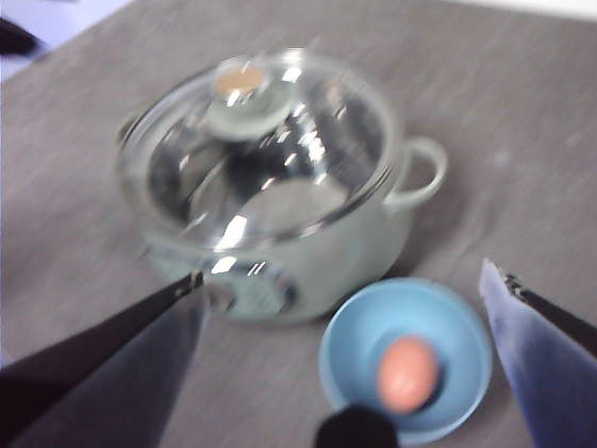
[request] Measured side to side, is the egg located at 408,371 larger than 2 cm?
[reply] Yes.
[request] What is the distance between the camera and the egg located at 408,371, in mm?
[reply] 357 mm.
